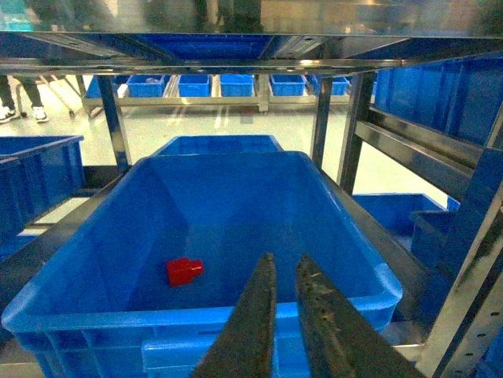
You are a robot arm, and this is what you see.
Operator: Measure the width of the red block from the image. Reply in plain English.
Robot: Side to side, the width of the red block is about 59 millimetres.
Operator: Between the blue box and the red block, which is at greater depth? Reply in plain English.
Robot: As for the blue box and the red block, the farther away is the red block.
